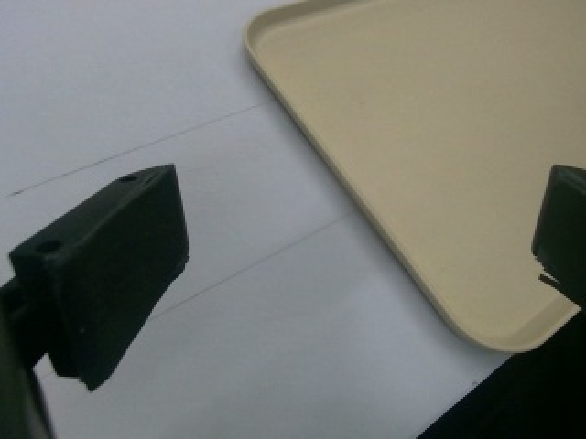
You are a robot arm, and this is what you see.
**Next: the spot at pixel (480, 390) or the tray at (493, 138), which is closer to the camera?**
the spot at pixel (480, 390)

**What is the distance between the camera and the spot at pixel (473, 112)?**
about 261 millimetres

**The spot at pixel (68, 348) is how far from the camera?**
about 65 millimetres

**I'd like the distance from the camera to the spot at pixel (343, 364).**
about 183 millimetres

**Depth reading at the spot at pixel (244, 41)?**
about 257 millimetres

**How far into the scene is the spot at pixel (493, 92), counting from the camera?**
about 272 millimetres

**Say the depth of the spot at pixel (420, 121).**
about 253 millimetres

